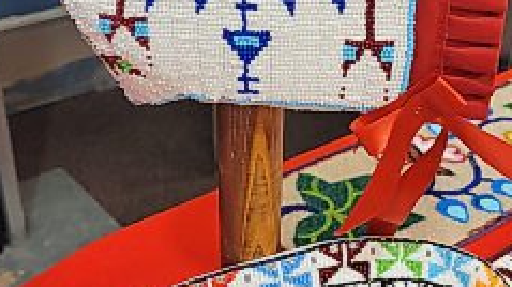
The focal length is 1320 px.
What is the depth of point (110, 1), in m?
0.48
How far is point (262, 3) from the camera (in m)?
0.47
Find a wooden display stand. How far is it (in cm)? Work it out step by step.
Pixel: (249, 180)
Edges: (249, 106), (249, 260)
Apparent size = 260 − 106 = 154 px
Real size ≈ 6.3 cm
Depth = focal length × real size ÷ apparent size = 1320 × 6.3 ÷ 154 = 54.0 cm
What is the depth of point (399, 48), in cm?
49.0
